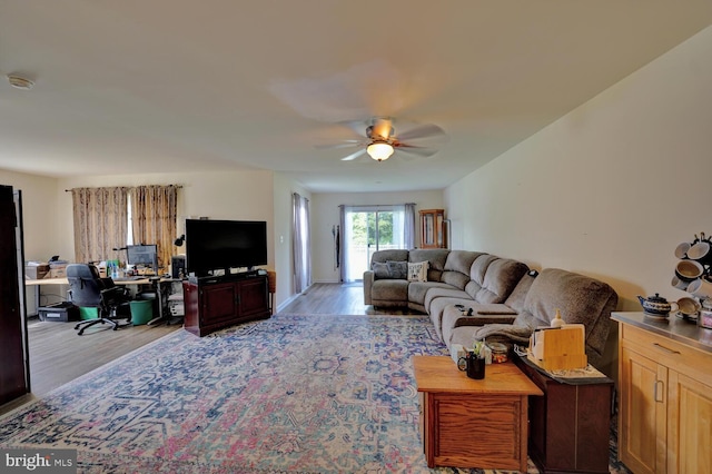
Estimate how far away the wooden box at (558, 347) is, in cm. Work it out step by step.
Opposite edges: (529, 348), (585, 348)
Physical size ≈ 32.0 cm
Size in the image = 585 - 529 = 56 px
Focal length ≈ 290 px
Depth = focal length · physical size / size in the image = 290 · 32.0 / 56 = 165.7 cm
